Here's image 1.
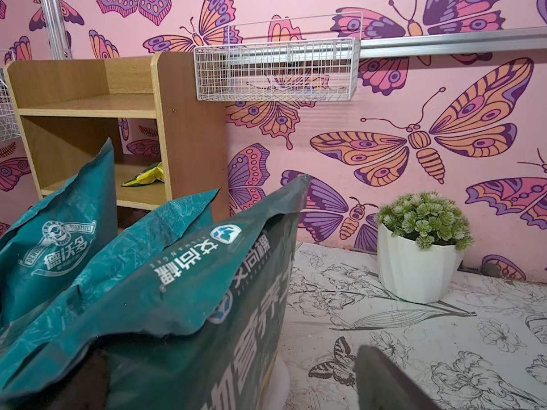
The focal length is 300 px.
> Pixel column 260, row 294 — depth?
0.163 meters
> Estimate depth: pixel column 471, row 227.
0.681 meters
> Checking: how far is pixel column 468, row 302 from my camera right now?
0.591 meters
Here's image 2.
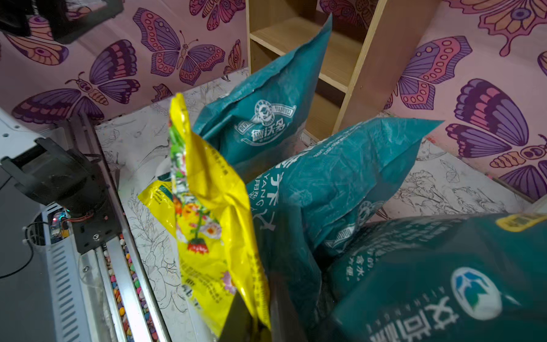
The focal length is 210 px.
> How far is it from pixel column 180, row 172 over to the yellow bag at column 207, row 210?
0.017 meters
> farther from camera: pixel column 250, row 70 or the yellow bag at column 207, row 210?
Pixel column 250, row 70
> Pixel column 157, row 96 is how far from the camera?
0.678 meters
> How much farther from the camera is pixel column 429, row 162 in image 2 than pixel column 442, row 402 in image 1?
0.107 meters
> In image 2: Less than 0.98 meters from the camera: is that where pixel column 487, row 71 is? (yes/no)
Yes
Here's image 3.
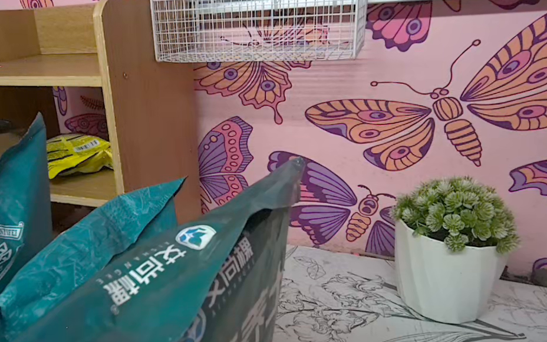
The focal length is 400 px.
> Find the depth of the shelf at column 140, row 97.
0.507 meters
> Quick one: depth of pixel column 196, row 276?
0.142 meters
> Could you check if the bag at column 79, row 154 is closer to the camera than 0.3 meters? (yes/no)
No
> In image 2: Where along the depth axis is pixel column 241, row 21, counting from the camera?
0.715 meters
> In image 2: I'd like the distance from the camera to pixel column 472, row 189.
0.493 meters
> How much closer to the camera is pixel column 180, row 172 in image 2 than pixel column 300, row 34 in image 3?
0.595 meters
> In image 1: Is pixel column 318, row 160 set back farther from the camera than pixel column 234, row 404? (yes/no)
Yes
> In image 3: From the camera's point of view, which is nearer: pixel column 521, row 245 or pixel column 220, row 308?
Pixel column 220, row 308
